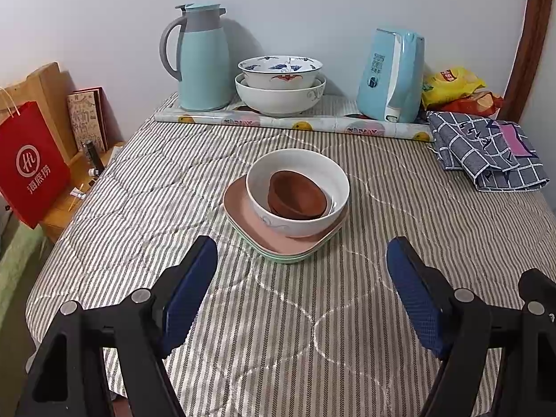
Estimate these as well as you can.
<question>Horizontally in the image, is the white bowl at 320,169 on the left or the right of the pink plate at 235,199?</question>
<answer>right</answer>
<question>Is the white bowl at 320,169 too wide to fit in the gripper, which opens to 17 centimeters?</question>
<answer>nope</answer>
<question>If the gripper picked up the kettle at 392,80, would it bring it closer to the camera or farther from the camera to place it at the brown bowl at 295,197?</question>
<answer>closer</answer>
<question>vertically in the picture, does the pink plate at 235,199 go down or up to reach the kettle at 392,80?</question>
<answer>up</answer>
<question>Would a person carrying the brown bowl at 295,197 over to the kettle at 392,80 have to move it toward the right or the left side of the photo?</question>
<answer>right</answer>
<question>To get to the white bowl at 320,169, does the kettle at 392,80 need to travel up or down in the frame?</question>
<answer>down</answer>
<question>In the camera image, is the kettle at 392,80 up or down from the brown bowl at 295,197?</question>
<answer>up</answer>
